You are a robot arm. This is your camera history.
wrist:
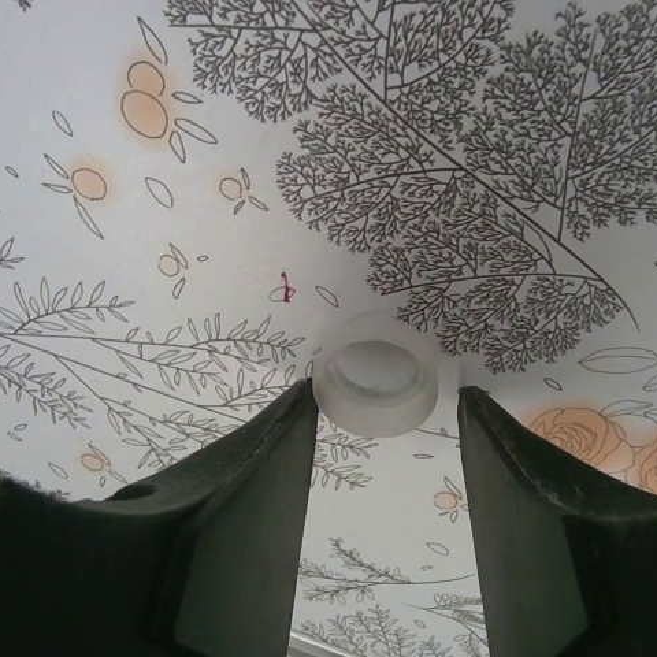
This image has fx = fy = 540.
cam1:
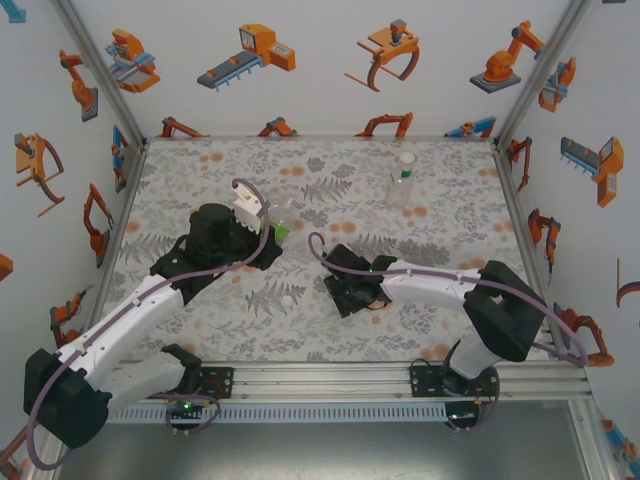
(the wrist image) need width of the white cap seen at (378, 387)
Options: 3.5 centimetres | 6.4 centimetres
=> 3.5 centimetres
